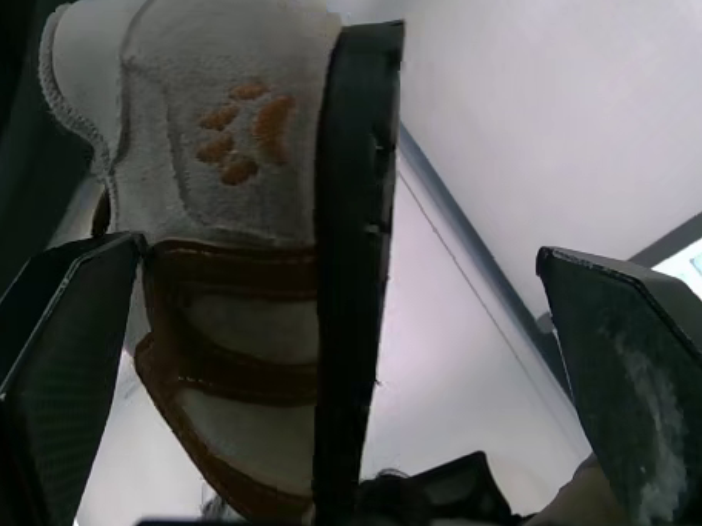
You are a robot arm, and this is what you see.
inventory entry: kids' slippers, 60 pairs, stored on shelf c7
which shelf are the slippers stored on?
the slippers are stored on shelf c7.
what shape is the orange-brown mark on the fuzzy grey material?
a paw print
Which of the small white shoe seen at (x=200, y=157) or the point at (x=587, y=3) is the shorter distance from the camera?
small white shoe seen at (x=200, y=157)
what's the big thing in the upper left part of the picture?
a fuzzy shoe
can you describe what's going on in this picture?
a fuzzy pale shoe with brown trim is held up close to the camera, with dark gripper parts on both sides. behind it are plain white surfaces crossed by a grey diagonal strip, and there are some dark, unclear shapes along the bottom.
